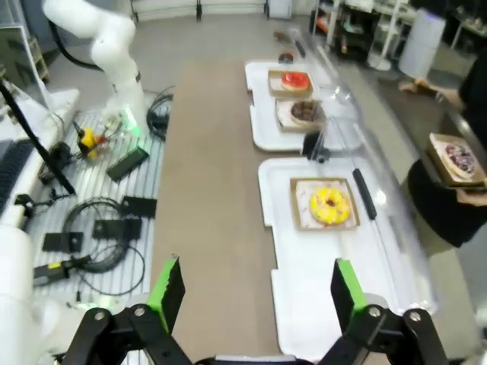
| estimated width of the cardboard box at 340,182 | 0.147 metres |
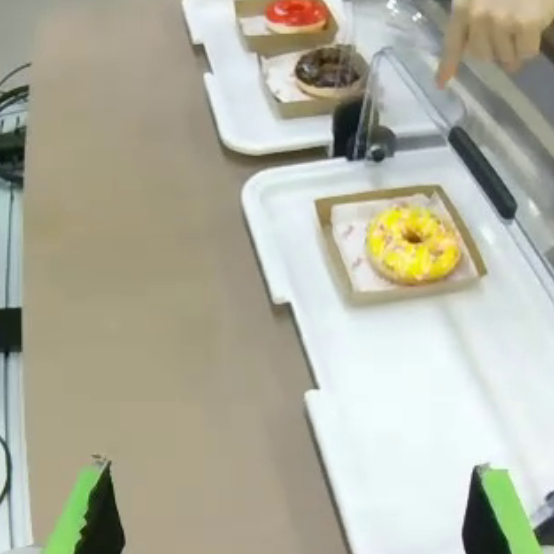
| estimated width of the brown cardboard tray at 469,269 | 0.150 metres |
